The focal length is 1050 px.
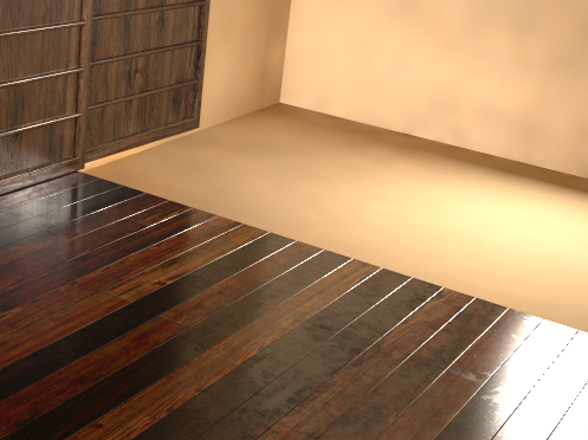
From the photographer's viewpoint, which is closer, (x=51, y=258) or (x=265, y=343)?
(x=265, y=343)

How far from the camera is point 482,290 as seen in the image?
3808 millimetres

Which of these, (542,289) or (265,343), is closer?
(265,343)

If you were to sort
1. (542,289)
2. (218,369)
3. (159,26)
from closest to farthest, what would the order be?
(218,369) < (542,289) < (159,26)

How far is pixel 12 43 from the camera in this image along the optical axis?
12.6ft

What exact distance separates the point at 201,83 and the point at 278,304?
2018mm

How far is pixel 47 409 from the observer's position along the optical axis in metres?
2.63

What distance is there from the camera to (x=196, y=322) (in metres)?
3.18

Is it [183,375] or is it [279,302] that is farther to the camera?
[279,302]

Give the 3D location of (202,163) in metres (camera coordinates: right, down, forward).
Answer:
(-0.42, -0.26, 4.79)

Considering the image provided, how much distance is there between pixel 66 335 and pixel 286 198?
5.46 feet

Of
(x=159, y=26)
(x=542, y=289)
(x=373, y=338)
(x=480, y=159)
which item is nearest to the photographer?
(x=373, y=338)

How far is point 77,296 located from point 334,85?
2.83m

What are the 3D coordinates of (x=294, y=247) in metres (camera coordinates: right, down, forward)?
(0.00, 0.10, 3.85)

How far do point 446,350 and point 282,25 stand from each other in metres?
2.96

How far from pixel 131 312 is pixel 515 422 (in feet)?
3.82

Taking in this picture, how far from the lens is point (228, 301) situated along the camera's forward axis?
3.35 meters

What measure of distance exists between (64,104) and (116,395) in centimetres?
181

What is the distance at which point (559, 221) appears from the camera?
457 cm

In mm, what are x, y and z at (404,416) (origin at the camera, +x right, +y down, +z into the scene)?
(290, 521, 2810)

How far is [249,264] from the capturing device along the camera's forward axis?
3651 millimetres

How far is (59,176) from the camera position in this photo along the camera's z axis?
4280 mm

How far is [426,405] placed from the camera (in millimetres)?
2884
